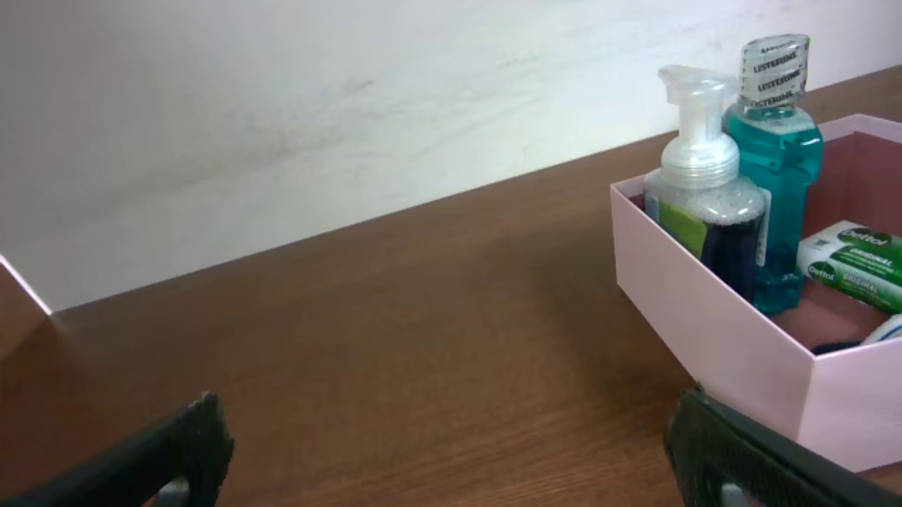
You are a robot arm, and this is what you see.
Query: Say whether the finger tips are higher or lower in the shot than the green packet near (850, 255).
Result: Lower.
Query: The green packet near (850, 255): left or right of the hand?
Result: right
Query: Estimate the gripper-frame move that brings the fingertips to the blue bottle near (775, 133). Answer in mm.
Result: right 181 / up 22 / forward 188
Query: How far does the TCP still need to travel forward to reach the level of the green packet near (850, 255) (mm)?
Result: 201
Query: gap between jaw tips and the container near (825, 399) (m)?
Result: 0.180
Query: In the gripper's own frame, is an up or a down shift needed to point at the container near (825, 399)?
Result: down
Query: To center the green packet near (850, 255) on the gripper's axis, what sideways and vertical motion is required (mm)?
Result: right 266 / down 61
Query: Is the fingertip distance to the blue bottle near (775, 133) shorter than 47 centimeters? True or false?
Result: True.
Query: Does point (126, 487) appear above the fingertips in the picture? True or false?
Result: False.
